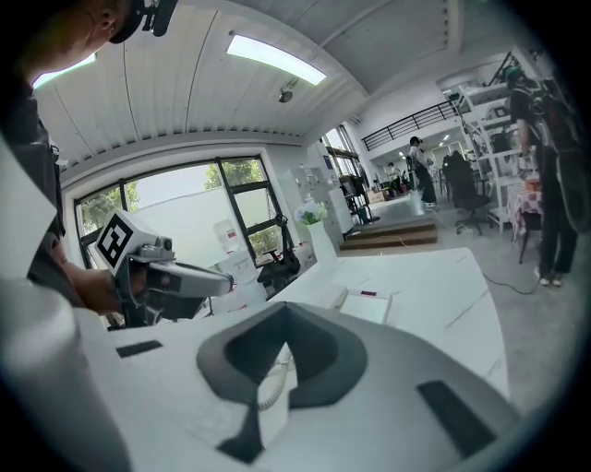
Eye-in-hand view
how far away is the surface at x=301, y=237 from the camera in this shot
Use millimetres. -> Approximately 2811 mm.
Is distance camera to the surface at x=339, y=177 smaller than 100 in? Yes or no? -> No.
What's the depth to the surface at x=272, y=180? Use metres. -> Approximately 2.837 m.
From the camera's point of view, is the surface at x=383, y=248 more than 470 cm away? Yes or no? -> No.
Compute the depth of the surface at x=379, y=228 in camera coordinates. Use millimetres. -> Approximately 2570 mm.
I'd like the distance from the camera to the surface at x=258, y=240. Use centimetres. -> Approximately 275.7 cm.
